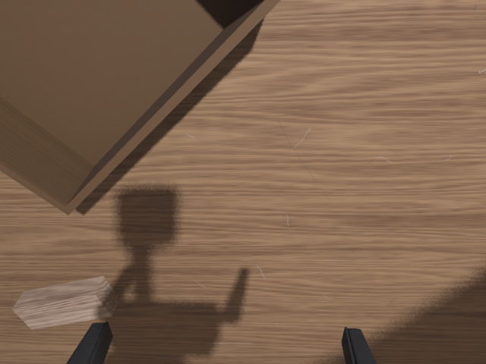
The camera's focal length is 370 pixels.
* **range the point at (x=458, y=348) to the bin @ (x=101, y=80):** 40.3cm
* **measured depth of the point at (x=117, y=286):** 33.2cm
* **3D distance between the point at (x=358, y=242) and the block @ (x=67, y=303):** 25.0cm
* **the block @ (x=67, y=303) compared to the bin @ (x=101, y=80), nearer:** The bin
